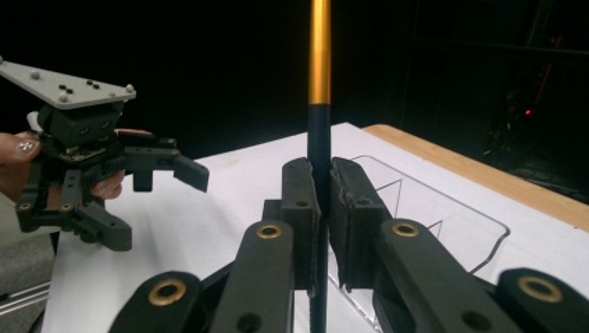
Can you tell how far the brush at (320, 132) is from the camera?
9.7 centimetres
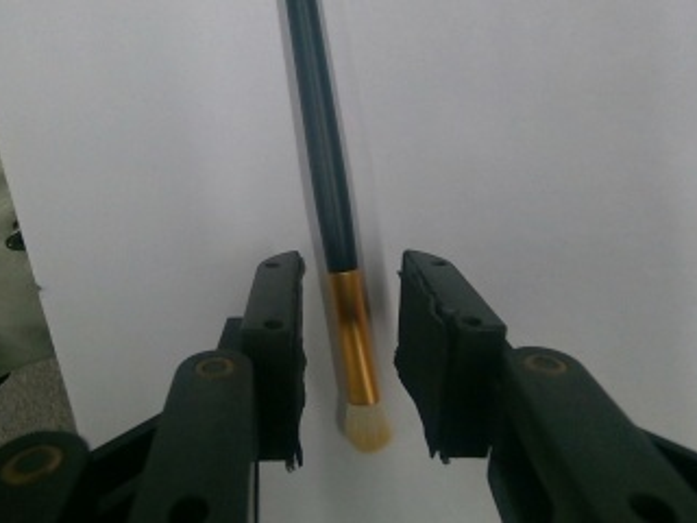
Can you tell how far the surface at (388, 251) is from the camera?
12.1 centimetres
